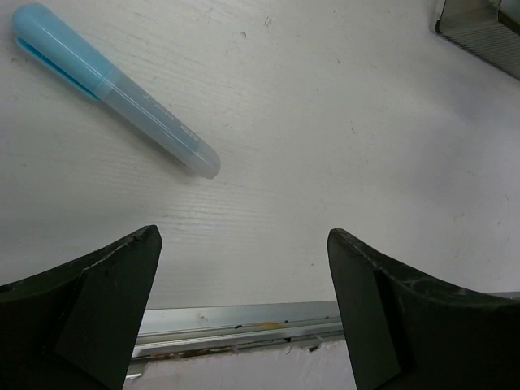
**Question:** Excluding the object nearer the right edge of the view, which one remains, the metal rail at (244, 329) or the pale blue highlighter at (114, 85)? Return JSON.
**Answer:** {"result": "the pale blue highlighter"}

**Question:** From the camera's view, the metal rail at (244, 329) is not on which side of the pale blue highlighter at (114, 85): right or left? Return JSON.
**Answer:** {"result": "left"}

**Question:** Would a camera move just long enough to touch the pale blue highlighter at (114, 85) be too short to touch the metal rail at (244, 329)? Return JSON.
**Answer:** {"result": "yes"}

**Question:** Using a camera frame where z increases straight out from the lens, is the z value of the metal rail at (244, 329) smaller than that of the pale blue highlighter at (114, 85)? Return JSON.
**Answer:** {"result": "no"}

